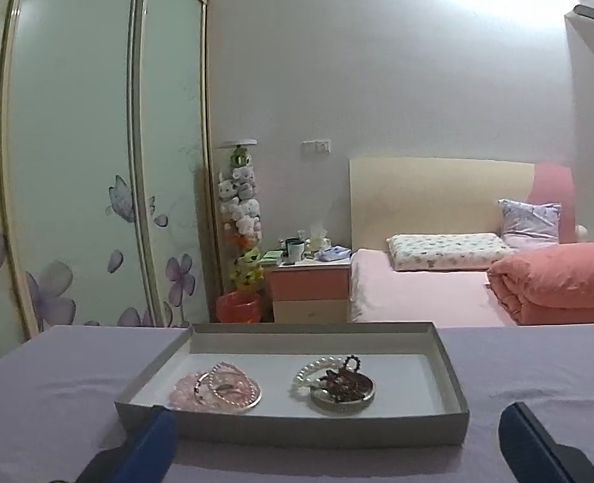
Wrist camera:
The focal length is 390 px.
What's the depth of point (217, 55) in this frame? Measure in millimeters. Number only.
2365
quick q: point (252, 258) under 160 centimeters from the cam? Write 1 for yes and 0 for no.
0
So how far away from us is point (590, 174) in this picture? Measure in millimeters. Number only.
2099
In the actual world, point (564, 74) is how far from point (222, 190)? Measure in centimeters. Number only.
238.1
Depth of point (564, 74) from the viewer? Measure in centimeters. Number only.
203.3
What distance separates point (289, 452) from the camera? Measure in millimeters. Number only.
296
